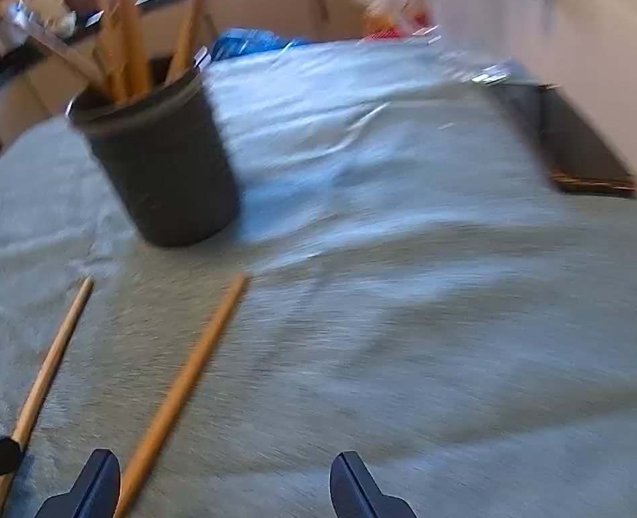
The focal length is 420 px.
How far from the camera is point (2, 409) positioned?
0.560 feet

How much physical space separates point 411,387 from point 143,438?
0.377 ft

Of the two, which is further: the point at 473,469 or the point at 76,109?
the point at 76,109

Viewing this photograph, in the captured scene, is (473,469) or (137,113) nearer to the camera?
(473,469)

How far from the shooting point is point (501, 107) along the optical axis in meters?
0.322

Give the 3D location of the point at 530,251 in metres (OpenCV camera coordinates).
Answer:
(0.118, -0.010, 0.208)

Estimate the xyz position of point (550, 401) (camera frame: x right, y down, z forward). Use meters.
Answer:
(0.102, 0.052, 0.149)

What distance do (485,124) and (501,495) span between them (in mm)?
273

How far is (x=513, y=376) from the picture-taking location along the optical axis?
15.9 cm

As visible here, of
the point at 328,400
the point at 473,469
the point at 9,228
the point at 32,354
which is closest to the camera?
the point at 473,469

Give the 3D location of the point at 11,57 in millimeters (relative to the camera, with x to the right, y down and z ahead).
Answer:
(-1077, -871, 1140)

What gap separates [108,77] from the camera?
0.212 meters

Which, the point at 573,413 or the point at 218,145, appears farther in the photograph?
the point at 218,145

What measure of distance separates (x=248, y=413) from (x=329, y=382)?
0.037 meters

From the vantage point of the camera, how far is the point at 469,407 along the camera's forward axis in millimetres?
152

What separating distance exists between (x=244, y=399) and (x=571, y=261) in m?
0.189

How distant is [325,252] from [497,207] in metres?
0.112

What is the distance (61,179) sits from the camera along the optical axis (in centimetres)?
35.4

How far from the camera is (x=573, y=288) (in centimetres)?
18.8

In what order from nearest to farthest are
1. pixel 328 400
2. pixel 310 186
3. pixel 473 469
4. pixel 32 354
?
pixel 473 469 < pixel 328 400 < pixel 32 354 < pixel 310 186

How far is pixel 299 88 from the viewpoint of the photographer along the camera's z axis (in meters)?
0.390

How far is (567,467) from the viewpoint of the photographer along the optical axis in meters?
0.127

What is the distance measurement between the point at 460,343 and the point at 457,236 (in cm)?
6.9
